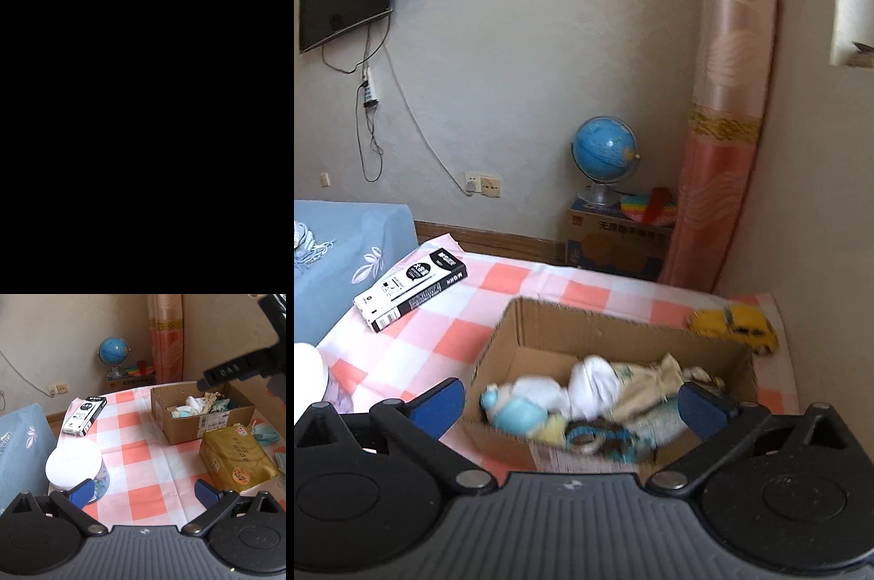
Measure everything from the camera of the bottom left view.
3D dist the pink-and-white checked tablecloth at (137,452) to the black-and-white pen box at (85,415):
19.3 centimetres
viewer distance to the white lid at (73,458):
25.1 centimetres
the black-and-white pen box at (85,415) or the pink-and-white checked tablecloth at (137,452) in front:
The pink-and-white checked tablecloth
the gold tissue pack at (236,456) vs point (210,497) closest:
Point (210,497)
